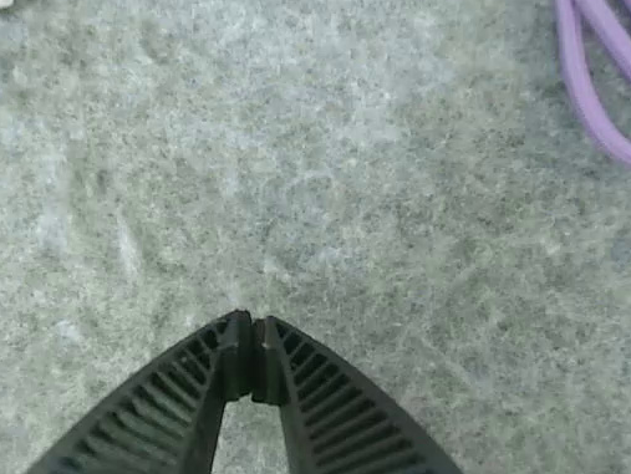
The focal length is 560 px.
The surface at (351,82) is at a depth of 5.7 in.
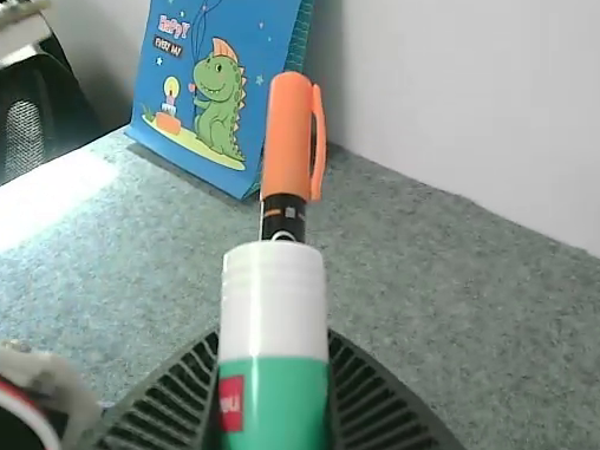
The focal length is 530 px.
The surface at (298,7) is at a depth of 17.5 in.
